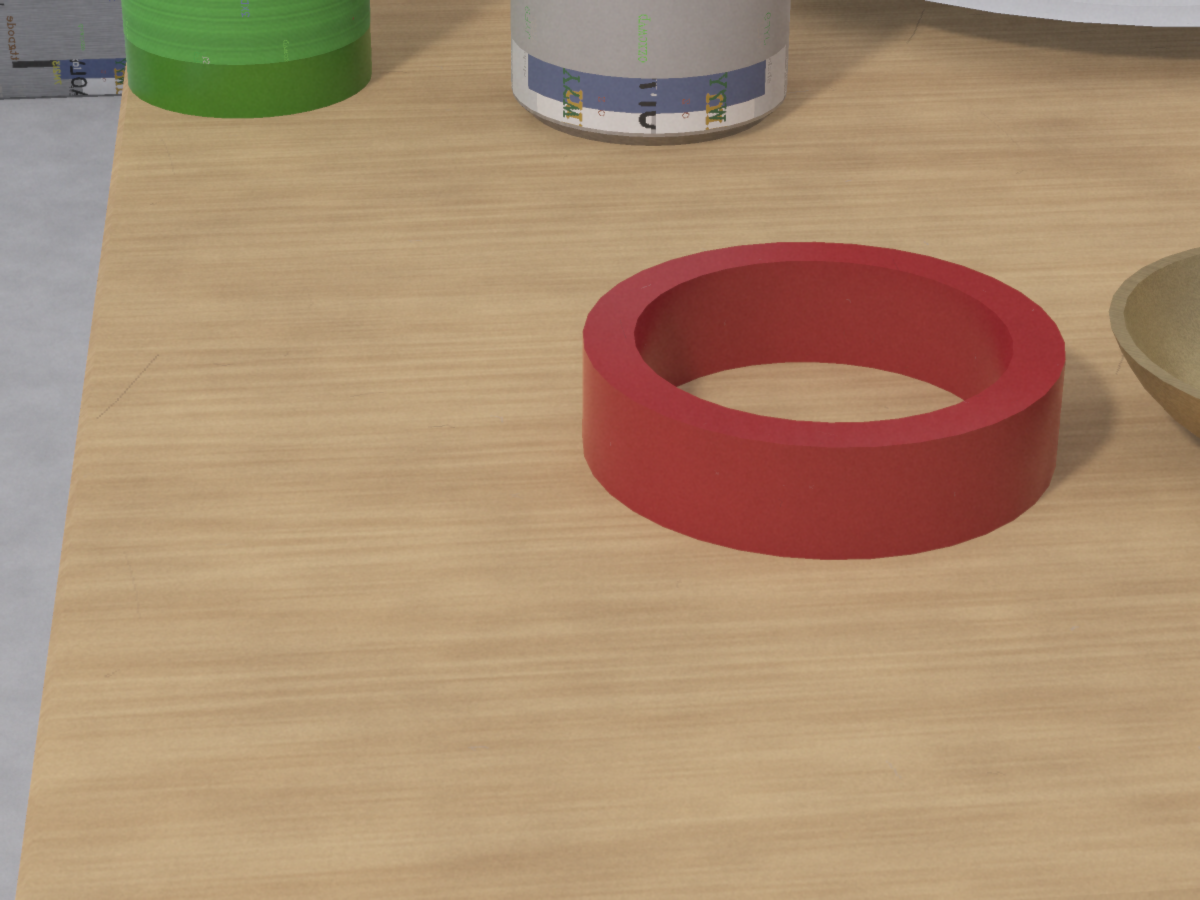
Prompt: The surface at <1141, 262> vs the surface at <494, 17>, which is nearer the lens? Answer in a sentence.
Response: Out of the surface at <1141, 262> and the surface at <494, 17>, closest to the camera is the surface at <1141, 262>.

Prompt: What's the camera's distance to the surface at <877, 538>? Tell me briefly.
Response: The surface at <877, 538> is at a depth of 513 mm.

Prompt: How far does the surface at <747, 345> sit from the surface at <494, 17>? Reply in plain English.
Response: Straight-line distance, the surface at <494, 17> to the surface at <747, 345>: 242 mm.

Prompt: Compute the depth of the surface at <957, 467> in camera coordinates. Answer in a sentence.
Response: From the viewpoint of this photo, the surface at <957, 467> is 512 mm away.

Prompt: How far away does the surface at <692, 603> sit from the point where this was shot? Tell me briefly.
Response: The depth at the surface at <692, 603> is 500 mm.

